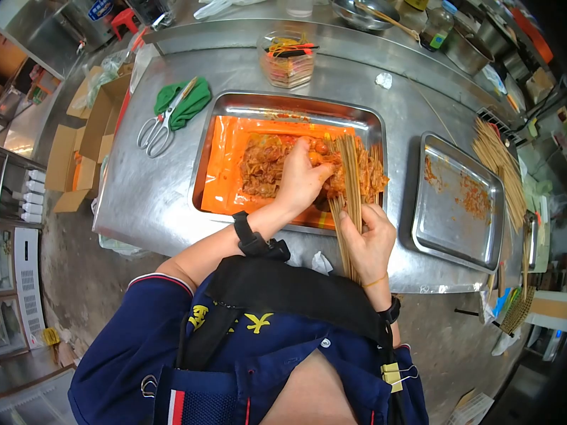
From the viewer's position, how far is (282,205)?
0.295m

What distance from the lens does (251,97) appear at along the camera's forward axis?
0.446 metres

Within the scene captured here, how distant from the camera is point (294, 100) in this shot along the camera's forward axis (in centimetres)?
45.0

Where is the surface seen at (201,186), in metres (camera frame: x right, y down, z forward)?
(-0.168, -0.054, 0.424)

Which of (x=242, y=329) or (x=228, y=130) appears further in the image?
(x=228, y=130)

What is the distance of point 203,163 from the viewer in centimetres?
42.8

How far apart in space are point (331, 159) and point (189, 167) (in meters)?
0.311

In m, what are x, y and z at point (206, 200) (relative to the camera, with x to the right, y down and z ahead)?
(-0.154, -0.024, 0.419)

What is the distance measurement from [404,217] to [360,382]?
0.403 meters

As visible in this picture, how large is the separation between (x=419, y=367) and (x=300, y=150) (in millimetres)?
1515

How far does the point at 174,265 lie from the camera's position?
280 mm

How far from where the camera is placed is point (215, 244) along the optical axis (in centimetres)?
29.6

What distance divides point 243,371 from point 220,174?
387 millimetres

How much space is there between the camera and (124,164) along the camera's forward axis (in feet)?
1.463

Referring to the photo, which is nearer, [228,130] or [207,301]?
[207,301]

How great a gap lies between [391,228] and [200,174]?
37.0 centimetres

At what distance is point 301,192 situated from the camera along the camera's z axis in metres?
0.290

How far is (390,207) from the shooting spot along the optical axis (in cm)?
45.0

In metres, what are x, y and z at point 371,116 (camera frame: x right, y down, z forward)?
(0.212, -0.222, 0.447)

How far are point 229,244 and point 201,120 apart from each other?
339 mm
